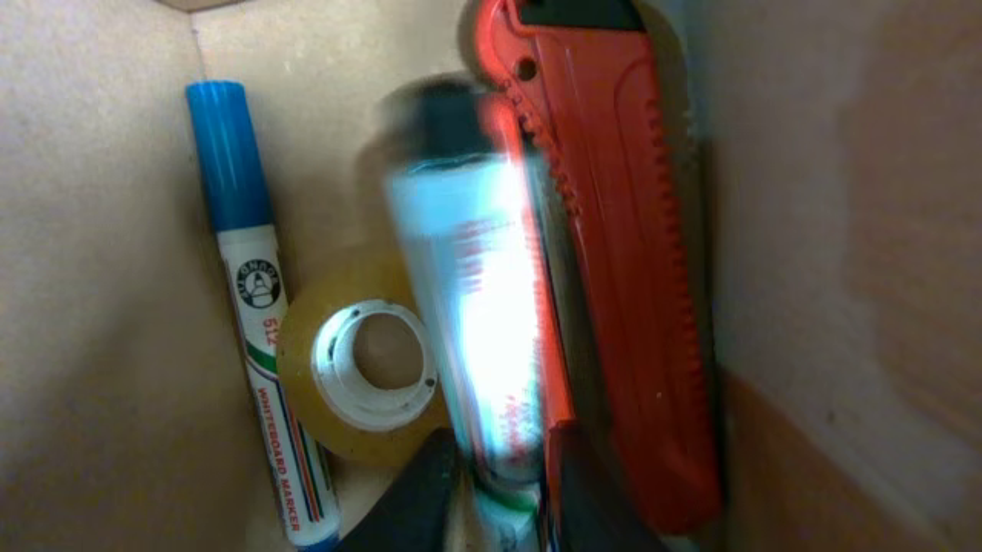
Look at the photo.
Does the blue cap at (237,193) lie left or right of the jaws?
Left
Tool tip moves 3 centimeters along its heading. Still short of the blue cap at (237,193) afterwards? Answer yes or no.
Yes
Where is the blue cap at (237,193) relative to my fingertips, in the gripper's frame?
6.8 centimeters to the left, 3.4 centimeters up, 5.8 centimeters forward
